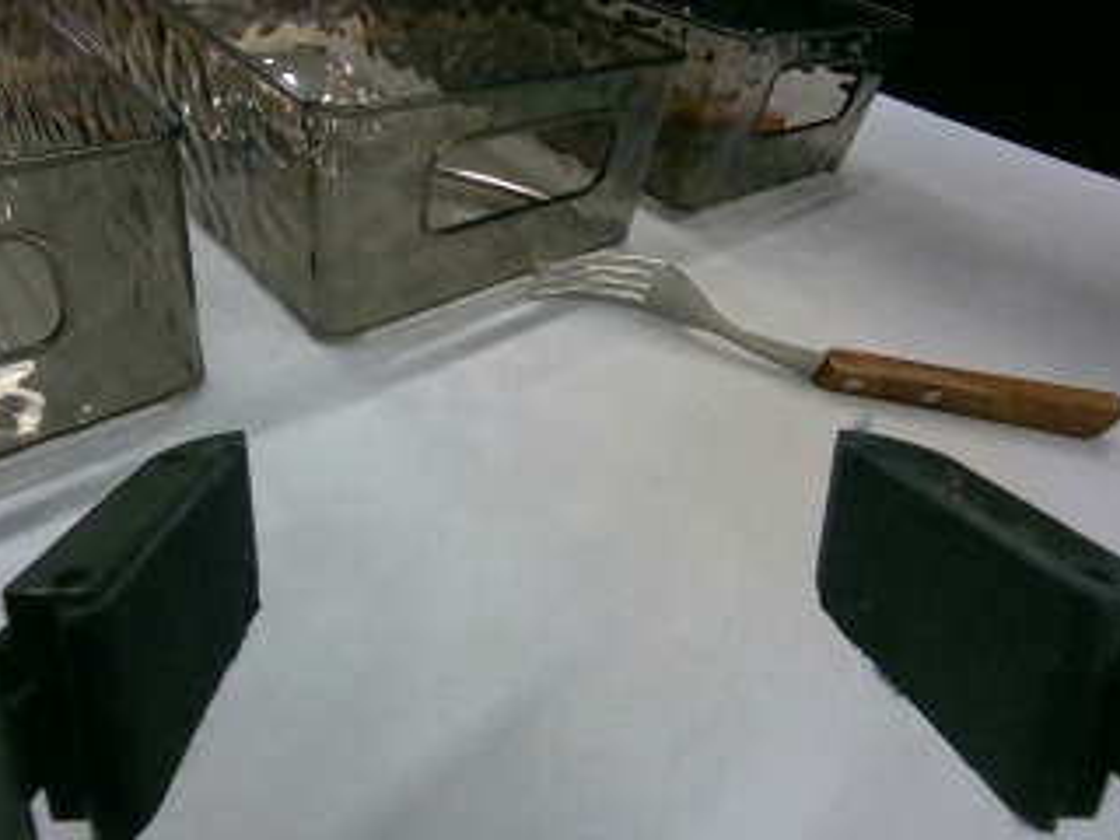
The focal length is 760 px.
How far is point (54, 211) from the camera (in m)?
0.163
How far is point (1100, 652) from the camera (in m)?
0.062
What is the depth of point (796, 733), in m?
0.166
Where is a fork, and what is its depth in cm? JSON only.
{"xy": [624, 278], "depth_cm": 30.1}
